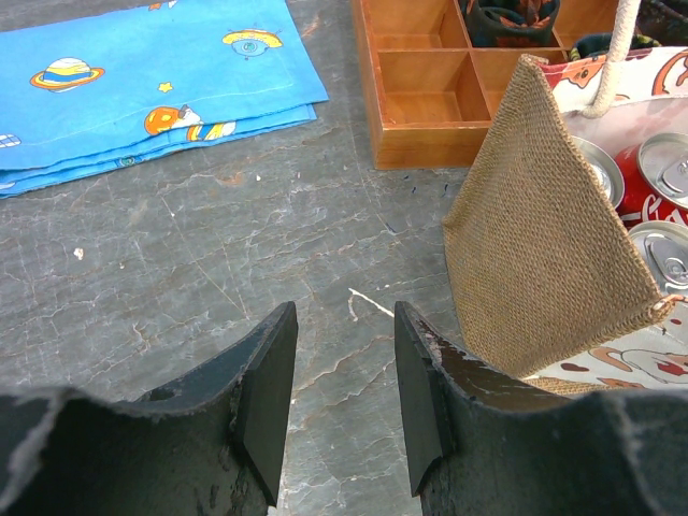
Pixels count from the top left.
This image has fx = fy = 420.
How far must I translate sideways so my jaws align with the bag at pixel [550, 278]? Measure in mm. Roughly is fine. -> 99 millimetres right.
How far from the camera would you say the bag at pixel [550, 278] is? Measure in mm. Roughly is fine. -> The camera is 200 millimetres from the bag at pixel [550, 278].
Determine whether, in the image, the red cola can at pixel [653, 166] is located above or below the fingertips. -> The red cola can at pixel [653, 166] appears above the fingertips in the image.
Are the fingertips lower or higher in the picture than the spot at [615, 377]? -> In the picture, the fingertips appear higher than the spot at [615, 377].
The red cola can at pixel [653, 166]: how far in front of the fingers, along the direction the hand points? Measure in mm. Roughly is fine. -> Approximately 99 millimetres.
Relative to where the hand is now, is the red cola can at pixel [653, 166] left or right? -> Right for the red cola can at pixel [653, 166].
